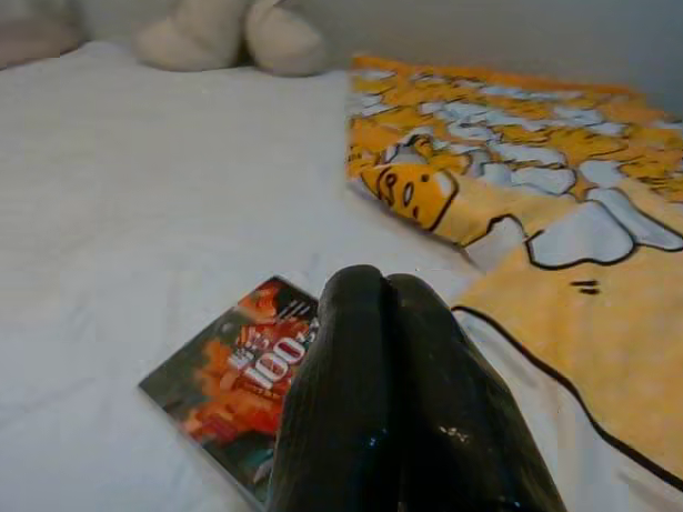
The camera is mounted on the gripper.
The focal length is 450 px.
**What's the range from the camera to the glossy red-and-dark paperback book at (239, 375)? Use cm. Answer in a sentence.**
The glossy red-and-dark paperback book at (239, 375) sits about 32.1 centimeters away.

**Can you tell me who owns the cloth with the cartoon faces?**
I can't tell who owns it from this photo.

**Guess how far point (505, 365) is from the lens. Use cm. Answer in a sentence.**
I'd say 33.1 centimeters.

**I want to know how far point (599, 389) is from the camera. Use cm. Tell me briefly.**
Looks like 30.5 centimeters.

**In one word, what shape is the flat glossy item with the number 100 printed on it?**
Rectangular

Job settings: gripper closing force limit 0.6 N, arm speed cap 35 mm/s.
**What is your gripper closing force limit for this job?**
My gripper closing force limit is 0.6 N.

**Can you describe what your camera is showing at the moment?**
A white, sheet-like surface fills much of the view, with a yellow-orange cartoon-patterned cloth spread over the right side. A glossy red-and-dark item with printing on it lies near my dark gripper fingers. Pale, rounded, plush-looking objects sit at the back against a grey wall.

